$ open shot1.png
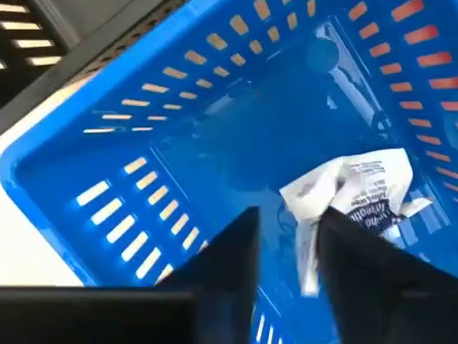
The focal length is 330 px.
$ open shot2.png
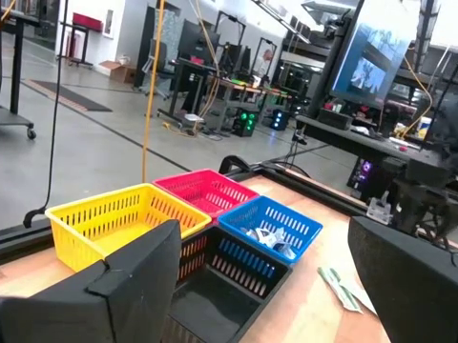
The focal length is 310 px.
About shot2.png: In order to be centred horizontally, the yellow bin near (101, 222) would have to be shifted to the right.
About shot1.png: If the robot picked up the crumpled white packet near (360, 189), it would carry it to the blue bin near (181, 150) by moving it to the left in the frame.
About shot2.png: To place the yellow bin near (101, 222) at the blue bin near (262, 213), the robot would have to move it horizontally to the right in the image.
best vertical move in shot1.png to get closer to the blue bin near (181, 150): up
